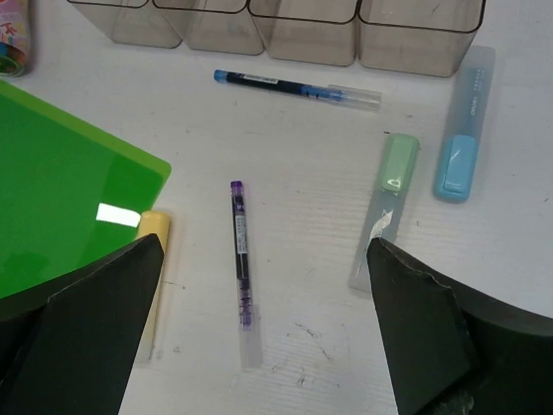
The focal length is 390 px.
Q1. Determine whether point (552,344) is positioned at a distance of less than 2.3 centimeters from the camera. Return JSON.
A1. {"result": false}

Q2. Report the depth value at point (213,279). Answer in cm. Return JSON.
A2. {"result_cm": 30.8}

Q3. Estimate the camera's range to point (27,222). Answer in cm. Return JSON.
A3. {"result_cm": 35.0}

